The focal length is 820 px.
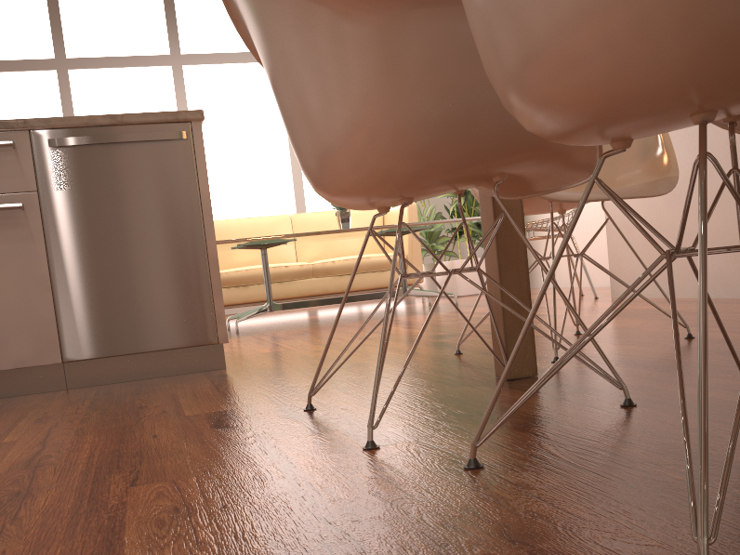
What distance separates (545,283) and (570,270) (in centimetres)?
168

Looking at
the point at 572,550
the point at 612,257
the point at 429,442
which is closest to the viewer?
the point at 572,550

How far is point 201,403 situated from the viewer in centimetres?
207

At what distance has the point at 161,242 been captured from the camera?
111 inches

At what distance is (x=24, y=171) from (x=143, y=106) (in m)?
5.32

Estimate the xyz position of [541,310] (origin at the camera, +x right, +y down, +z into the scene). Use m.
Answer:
(0.88, 0.17, 4.22)

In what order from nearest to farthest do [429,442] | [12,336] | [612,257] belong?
1. [429,442]
2. [12,336]
3. [612,257]

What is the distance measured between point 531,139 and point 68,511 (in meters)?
0.95

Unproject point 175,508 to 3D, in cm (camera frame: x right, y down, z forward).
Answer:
(-26, 31, 107)

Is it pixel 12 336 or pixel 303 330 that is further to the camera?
pixel 303 330

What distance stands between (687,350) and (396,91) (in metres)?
1.17

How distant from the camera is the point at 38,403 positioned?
243 cm

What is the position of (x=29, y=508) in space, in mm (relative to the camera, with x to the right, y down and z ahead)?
(-490, 332, 1152)

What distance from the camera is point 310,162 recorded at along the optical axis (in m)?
1.51

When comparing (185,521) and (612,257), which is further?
(612,257)

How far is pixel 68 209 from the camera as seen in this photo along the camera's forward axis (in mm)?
2753

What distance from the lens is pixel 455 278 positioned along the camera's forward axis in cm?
689

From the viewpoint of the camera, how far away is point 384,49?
134cm

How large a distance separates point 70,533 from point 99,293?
73.3 inches

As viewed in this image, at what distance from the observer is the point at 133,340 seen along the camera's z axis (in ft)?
9.16

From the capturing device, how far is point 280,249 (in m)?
6.83

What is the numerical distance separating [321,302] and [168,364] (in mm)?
2618

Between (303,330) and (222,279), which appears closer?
(303,330)
